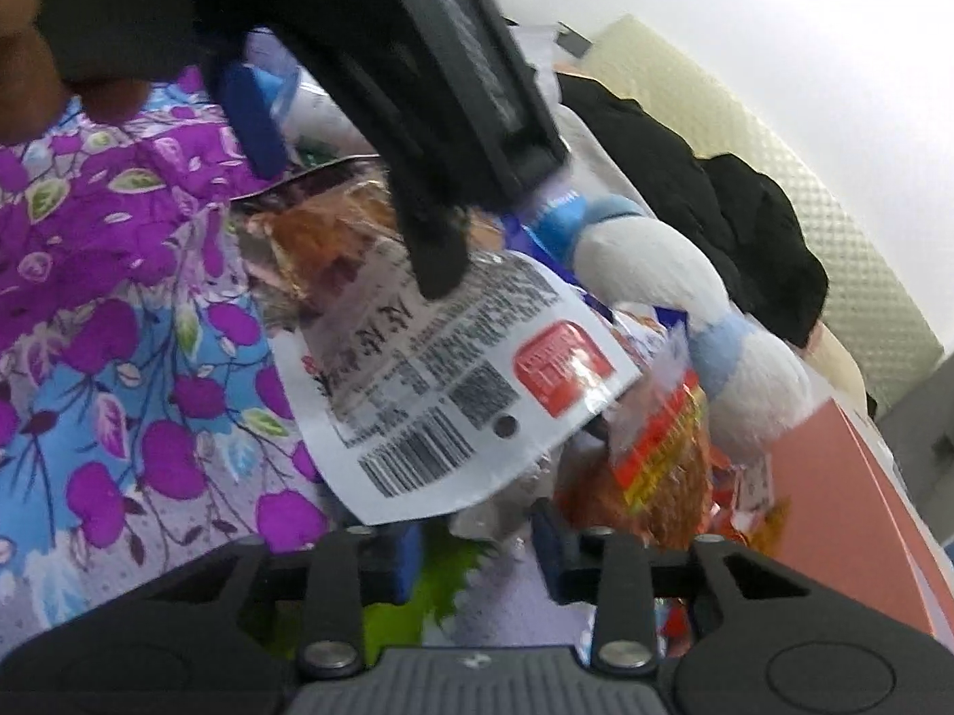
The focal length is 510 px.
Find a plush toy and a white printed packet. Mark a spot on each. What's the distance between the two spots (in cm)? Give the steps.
Plush toy: at (624, 255), depth: about 34.6 cm
White printed packet: at (423, 405), depth: about 16.5 cm
Offset across the image: about 15.9 cm
Depth offset = 34.6 - 16.5 = 18.1 cm
Total distance = sqrt(offset across the image^2 + depth offset^2) = sqrt(15.9^2 + 18.1^2) = 24.1 cm
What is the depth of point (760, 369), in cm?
31.3
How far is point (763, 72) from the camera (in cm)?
138.5
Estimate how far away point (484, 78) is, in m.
0.075
